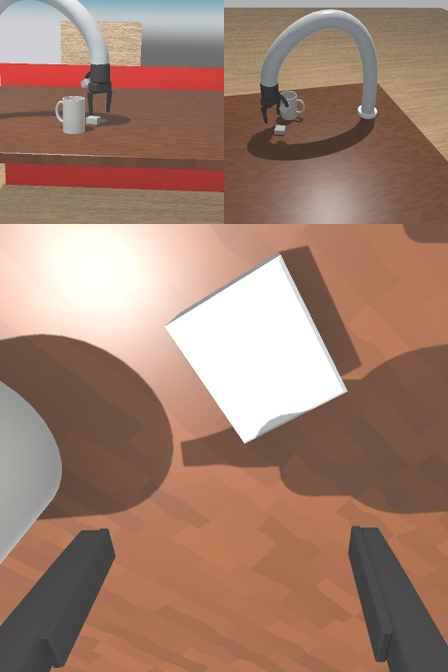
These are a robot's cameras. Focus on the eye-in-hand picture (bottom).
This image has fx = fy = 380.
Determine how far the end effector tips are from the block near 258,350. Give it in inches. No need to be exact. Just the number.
2

